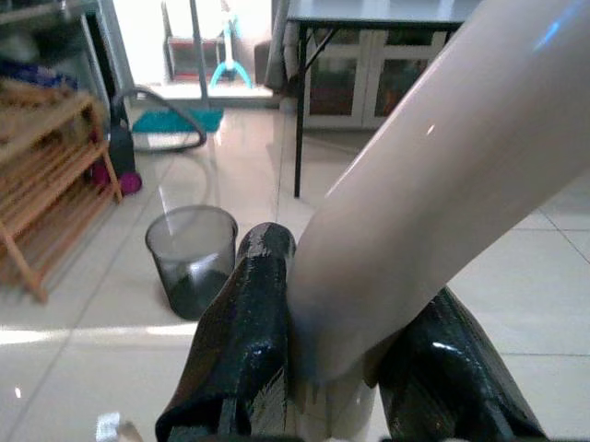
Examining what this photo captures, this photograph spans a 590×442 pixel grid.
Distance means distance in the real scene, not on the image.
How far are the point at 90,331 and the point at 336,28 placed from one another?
3.763 feet

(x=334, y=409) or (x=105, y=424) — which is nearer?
(x=334, y=409)

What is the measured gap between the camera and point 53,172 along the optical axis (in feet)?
4.00

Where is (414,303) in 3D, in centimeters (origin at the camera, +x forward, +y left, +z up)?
(6.0, -1.9, -1.4)

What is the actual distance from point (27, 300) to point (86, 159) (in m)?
0.46

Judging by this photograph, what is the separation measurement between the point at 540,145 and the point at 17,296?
4.508 feet

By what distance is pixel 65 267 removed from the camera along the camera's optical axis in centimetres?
120.8

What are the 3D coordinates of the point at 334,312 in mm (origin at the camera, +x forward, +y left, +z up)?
(60, -6, -15)

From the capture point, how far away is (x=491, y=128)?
0.218 ft

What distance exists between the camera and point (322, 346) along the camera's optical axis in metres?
0.06

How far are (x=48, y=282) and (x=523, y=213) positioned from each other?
1.37 metres

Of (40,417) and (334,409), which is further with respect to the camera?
(40,417)

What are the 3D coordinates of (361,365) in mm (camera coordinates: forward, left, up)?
(66, -12, -26)

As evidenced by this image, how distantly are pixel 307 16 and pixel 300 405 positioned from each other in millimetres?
1307

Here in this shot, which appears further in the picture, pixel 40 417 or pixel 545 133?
pixel 40 417

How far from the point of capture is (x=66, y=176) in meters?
1.14

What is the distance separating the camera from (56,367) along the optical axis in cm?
94.3

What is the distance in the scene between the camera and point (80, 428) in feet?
2.76

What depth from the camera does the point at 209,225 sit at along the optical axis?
40.98 inches

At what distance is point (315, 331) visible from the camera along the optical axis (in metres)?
0.06
